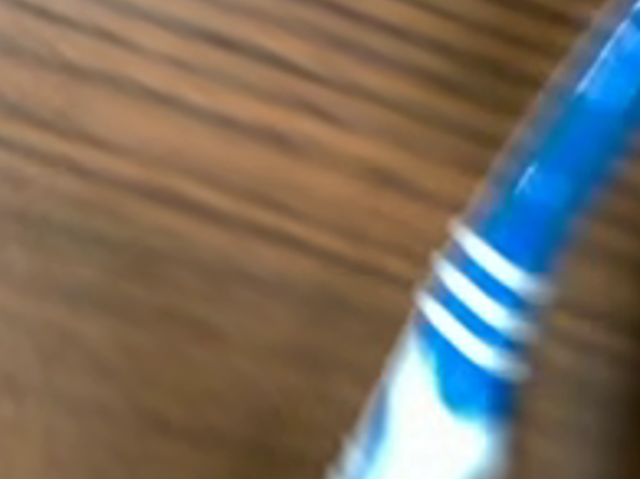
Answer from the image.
1. Camera-to-point at (x=631, y=310) range?
(1) 21.8 inches (2) 7.4 inches (3) 12.8 inches (4) 4.3 inches
4
2. If I'm looking through this camera, how far away is the point at (x=572, y=273)?
(1) 2.3 inches (2) 4.3 inches
2
3. Estimate the camera's range to the point at (x=214, y=303).
(1) 1.2 inches (2) 2.3 inches (3) 8.2 inches (4) 4.3 inches
4
4. How far back from the lens is the point at (x=136, y=37)?
(1) 7.7 inches (2) 4.1 inches
2
5. Find the distance between the point at (x=405, y=365) and the camera.
(1) 4.4 inches (2) 1.8 inches (3) 6.9 inches (4) 2.8 inches
1
6. Estimate, in the real 3D scene, the distance from the point at (x=405, y=365) to the point at (x=572, y=273).
(1) 0.8 inches (2) 3.6 inches (3) 1.7 inches
1
7. What's the distance from my viewpoint to the point at (x=149, y=372)?
(1) 7.9 inches (2) 25.0 inches (3) 4.4 inches (4) 14.0 inches
3
